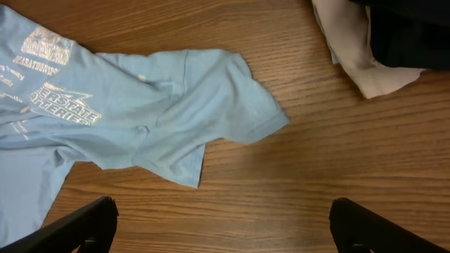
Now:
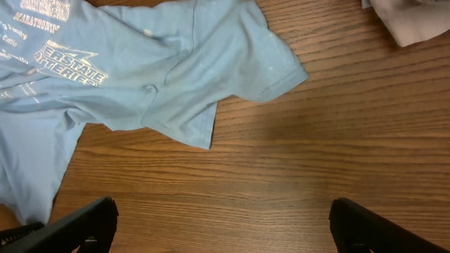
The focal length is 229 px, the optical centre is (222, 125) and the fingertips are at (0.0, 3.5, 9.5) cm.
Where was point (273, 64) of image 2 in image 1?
[257, 109]
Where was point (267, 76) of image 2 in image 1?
[252, 120]
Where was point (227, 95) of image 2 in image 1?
[215, 137]
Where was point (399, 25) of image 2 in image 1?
[362, 81]
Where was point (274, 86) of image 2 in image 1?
[259, 128]
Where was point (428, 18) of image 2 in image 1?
[385, 77]
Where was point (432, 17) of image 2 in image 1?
[389, 77]
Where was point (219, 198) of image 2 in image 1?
[206, 237]
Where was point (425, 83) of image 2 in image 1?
[391, 129]
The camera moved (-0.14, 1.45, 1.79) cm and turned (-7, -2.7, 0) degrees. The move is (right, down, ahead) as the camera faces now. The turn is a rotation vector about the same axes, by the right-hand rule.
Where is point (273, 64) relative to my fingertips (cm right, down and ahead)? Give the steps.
Match in image 1: (257, 109)
Lens distortion: small
With the camera's turn undone = (257, 109) rotated by (7, 2.7, 0) degrees = (269, 80)
Shift in y = 80 - 64 = 16 px
Pixels from centre = 80 - 125 = -45 px
Depth = (focal length * move down - pixels from centre * move ahead) / shift = (229 * 1.45 - (-45) * 1.79) / 16 = (332.05 - (-80.55)) / 16 = 412.6 / 16 = 25.8 cm
Right of the camera = (x - centre x) * depth / focal length = (273 - 222) * 25.8 / 229 = 5.7 cm
Down from the camera = (y - centre y) * depth / focal length = (64 - 125) * 25.8 / 229 = -6.9 cm
Offset = (right, down, depth) - fingertips = (5.7, -6.9, 25.8) - (0.0, 3.5, 9.5) = (5.7, -10.4, 16.3) cm
Would closing now pinch that exact spot? no
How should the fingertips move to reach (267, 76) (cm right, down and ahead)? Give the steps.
Match in image 1: (252, 120)
Lens distortion: small
With the camera's turn undone = (252, 120) rotated by (7, 2.7, 0) degrees = (263, 92)
Shift in y = 92 - 76 = 16 px
Pixels from centre = 92 - 125 = -33 px
Depth = (focal length * move down - pixels from centre * move ahead) / shift = (229 * 1.45 - (-33) * 1.79) / 16 = (332.05 - (-59.07)) / 16 = 391.12 / 16 = 24.4 cm
Right of the camera = (x - centre x) * depth / focal length = (267 - 222) * 24.4 / 229 = 4.8 cm
Down from the camera = (y - centre y) * depth / focal length = (76 - 125) * 24.4 / 229 = -5.2 cm
Offset = (right, down, depth) - fingertips = (4.8, -5.2, 24.4) - (0.0, 3.5, 9.5) = (4.8, -8.7, 14.9) cm
Would closing now pinch that exact spot? no
